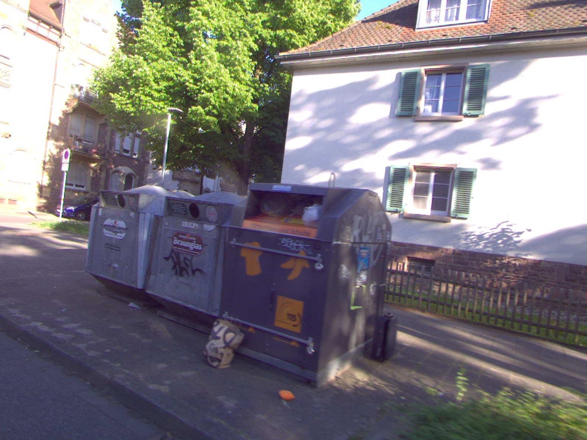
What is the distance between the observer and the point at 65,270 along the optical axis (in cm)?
707

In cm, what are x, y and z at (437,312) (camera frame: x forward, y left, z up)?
(696, -284, -176)

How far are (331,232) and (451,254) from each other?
26.3 feet

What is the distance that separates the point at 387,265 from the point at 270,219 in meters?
1.55

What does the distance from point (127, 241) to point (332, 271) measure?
10.5ft

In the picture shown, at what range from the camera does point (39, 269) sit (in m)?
6.93

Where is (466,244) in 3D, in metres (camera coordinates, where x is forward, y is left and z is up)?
(9.80, -4.81, -0.64)

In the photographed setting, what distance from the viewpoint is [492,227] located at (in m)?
9.53

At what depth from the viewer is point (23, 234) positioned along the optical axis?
11.8 metres

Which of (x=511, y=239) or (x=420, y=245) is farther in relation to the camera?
(x=420, y=245)

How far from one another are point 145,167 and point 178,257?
3235 cm

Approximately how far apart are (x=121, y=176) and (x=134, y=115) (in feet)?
62.8

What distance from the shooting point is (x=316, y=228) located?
329 centimetres

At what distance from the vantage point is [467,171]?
980cm

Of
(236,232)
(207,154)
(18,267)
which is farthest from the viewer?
(207,154)

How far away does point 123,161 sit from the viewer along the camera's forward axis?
1254 inches

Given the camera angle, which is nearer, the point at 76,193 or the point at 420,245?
the point at 420,245

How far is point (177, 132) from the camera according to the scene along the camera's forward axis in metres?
18.0

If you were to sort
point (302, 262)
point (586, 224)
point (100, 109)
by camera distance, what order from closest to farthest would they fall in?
point (302, 262)
point (586, 224)
point (100, 109)

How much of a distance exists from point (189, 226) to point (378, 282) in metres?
2.31

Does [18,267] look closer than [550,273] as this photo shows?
Yes

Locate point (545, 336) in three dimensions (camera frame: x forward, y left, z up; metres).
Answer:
(5.99, -4.38, -1.94)

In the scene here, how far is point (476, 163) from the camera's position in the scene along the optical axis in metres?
9.81
